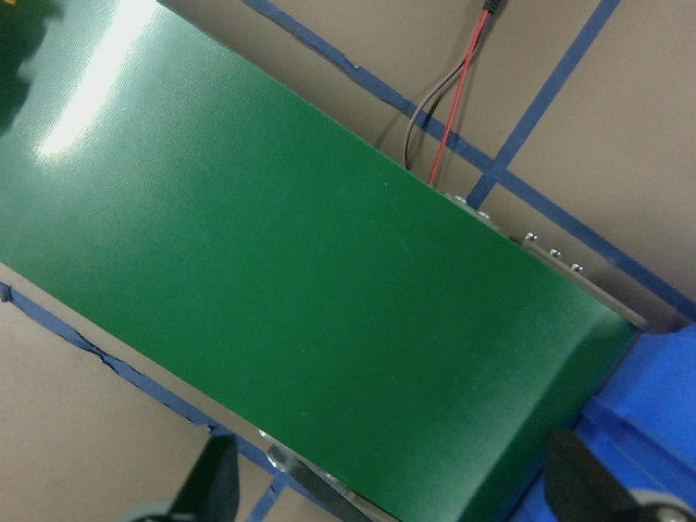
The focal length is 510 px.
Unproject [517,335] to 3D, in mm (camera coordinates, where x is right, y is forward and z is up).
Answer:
(83, 251, -37)

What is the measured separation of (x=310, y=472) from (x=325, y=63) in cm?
23.9

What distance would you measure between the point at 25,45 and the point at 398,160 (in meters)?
0.202

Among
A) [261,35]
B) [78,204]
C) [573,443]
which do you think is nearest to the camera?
[573,443]

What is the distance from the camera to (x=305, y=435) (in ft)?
0.836

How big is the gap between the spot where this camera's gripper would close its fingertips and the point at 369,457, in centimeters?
10.5

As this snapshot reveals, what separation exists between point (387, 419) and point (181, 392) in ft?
0.485

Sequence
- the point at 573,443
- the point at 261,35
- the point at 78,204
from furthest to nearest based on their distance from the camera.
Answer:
the point at 261,35, the point at 78,204, the point at 573,443

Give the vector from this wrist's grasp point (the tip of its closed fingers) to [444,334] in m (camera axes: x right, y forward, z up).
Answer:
(0.035, 0.091, 0.021)

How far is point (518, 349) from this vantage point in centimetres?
25.2

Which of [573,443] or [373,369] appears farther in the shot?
[373,369]

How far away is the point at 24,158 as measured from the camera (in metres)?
0.241

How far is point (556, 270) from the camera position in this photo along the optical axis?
0.249 meters

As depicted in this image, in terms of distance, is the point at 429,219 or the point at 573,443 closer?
the point at 573,443

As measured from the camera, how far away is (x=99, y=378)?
0.327 meters

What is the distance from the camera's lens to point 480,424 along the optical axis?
25.6 centimetres

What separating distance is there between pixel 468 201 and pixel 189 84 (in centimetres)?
17.4

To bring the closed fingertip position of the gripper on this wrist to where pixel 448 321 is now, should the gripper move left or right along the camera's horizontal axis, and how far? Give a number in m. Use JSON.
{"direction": "right", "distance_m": 0.037}

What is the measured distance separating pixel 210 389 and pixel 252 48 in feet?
0.659

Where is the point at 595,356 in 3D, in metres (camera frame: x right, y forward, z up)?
(0.123, 0.253, -0.048)

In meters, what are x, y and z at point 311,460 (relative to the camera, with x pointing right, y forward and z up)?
(-0.020, 0.256, -0.101)

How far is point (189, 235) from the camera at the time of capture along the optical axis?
245mm

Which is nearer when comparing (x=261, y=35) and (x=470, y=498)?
(x=470, y=498)

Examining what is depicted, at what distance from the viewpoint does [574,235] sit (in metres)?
0.317

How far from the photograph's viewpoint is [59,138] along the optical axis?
241 millimetres

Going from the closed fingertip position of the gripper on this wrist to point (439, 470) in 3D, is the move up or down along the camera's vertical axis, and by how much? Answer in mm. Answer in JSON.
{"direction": "down", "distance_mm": 49}

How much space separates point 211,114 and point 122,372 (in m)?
0.184
